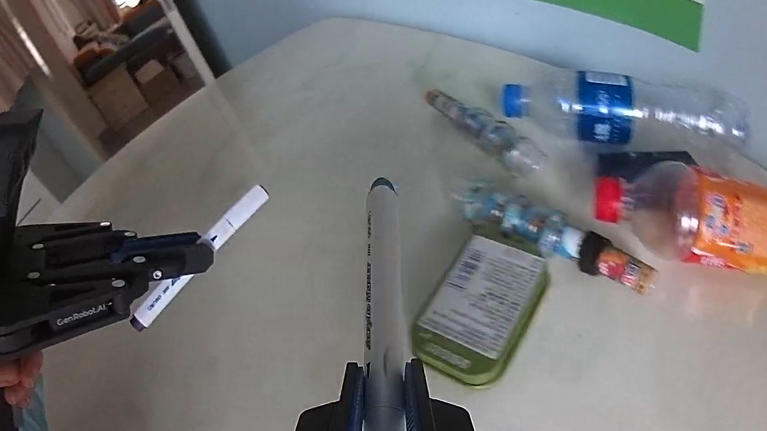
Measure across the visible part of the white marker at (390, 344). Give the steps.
True size ≈ 1.3 cm
Edges: (365, 344), (407, 344)
Size in pixels = 407 − 365 = 42 px
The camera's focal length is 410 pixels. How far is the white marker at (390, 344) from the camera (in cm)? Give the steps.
Depth = focal length × true size ÷ size in pixels = 410 × 1.3 ÷ 42 = 12.7 cm
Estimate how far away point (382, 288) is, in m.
0.140
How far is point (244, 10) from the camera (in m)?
1.017
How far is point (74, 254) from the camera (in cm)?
20.3
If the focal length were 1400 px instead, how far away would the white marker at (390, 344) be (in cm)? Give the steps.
Depth = focal length × true size ÷ size in pixels = 1400 × 1.3 ÷ 42 = 43.3 cm
